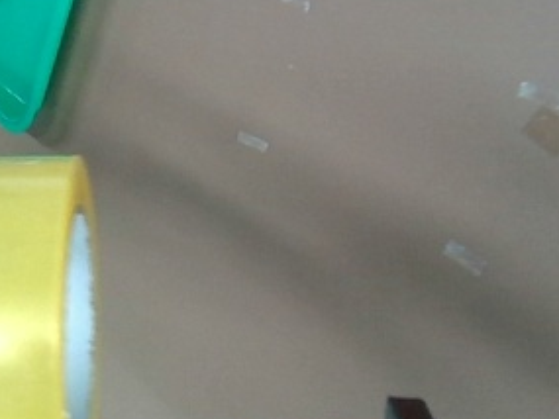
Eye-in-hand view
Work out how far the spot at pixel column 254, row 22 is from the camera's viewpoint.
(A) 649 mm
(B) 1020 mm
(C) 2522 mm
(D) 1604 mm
(A) 649 mm
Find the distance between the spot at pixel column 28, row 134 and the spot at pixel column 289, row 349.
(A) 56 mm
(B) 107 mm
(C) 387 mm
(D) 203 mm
(C) 387 mm
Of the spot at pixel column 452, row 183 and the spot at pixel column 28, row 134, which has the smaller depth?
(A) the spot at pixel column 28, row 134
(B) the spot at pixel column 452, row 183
(B) the spot at pixel column 452, row 183
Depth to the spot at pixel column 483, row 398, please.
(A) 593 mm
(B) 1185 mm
(A) 593 mm
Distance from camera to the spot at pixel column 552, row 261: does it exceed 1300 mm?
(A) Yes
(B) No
(B) No
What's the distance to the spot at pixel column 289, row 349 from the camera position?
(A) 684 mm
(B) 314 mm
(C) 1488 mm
(A) 684 mm
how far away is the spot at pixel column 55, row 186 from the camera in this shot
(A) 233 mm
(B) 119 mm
(A) 233 mm
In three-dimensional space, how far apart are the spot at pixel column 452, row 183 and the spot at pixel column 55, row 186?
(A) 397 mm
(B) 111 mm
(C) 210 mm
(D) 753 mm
(A) 397 mm
